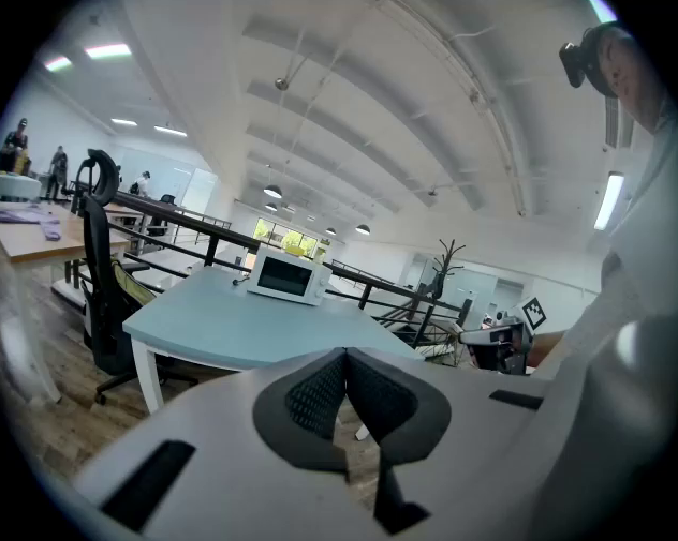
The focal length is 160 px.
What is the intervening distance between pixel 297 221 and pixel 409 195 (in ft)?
15.338

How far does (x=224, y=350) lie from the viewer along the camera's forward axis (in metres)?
0.365

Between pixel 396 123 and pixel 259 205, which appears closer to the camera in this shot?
pixel 396 123

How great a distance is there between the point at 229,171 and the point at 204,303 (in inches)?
206.17

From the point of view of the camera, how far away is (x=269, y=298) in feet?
2.766

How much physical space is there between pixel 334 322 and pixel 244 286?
21.59 inches

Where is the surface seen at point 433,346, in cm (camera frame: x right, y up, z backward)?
(194.5, -157.8, -286.7)

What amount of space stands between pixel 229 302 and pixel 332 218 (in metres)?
6.960

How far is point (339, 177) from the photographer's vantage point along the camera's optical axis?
458.0 centimetres

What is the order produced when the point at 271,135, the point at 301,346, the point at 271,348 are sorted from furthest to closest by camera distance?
the point at 271,135 → the point at 301,346 → the point at 271,348

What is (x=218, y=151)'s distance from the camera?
2660mm

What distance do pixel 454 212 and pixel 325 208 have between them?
487.3 cm

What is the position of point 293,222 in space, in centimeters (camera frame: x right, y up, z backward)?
(-200.9, 212.4, -683.9)

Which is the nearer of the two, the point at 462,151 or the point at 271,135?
the point at 462,151

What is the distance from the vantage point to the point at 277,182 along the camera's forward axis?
578.3 centimetres

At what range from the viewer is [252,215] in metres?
6.240

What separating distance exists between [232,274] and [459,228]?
16.543ft

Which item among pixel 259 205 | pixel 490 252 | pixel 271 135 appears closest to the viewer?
pixel 490 252

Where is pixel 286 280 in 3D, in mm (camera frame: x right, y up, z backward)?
(-286, -53, -869)

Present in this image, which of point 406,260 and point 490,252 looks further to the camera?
point 406,260

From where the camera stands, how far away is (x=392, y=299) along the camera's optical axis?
4.689m

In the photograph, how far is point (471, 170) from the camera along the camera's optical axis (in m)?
2.344

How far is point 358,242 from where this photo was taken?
670.0 centimetres
